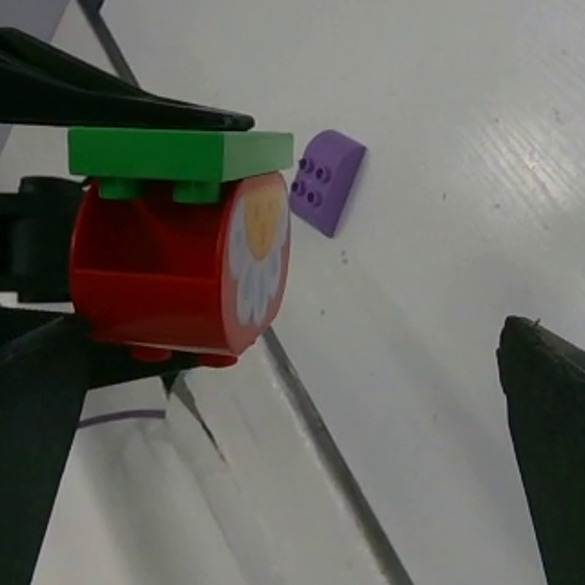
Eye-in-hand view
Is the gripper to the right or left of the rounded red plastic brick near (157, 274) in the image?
right
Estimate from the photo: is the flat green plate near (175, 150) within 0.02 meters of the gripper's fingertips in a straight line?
no
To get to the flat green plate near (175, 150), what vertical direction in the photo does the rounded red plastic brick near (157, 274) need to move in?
up
